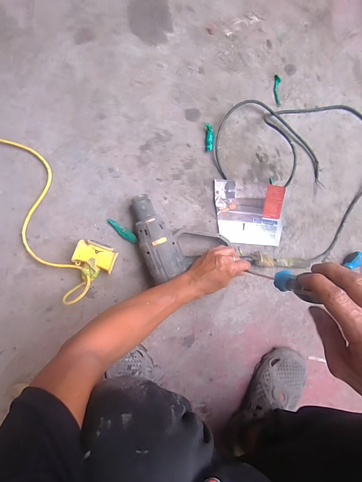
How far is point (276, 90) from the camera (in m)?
0.580
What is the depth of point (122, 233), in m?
0.533
